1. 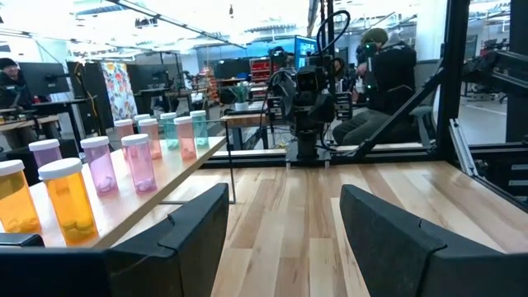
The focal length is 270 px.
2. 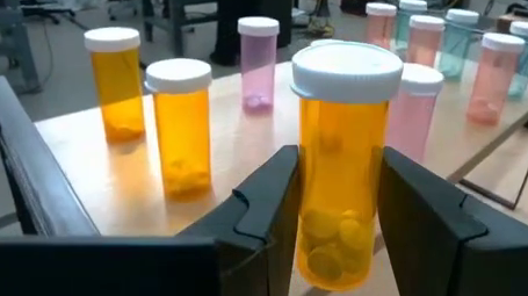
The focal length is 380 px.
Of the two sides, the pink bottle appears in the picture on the right.
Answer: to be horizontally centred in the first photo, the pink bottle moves right.
